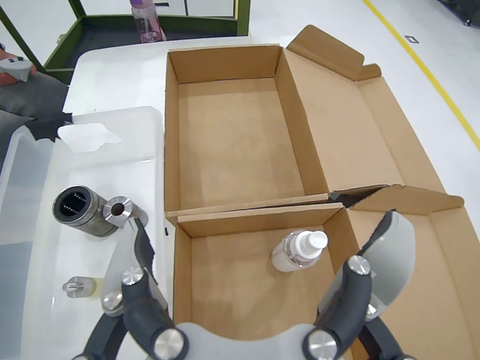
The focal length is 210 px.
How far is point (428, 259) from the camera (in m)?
0.297
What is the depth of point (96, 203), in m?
0.256
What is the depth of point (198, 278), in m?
0.285
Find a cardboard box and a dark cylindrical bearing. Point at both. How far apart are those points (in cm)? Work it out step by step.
Cardboard box: at (447, 320), depth ~ 26.6 cm
Dark cylindrical bearing: at (85, 217), depth ~ 24.5 cm
Gap in the image plane ~ 50.3 cm
Depth gap = 26.6 - 24.5 = 2.1 cm
Distance = sqrt(gap in the image plane**2 + depth gap**2) = sqrt(50.3**2 + 2.1**2) = 50.3 cm
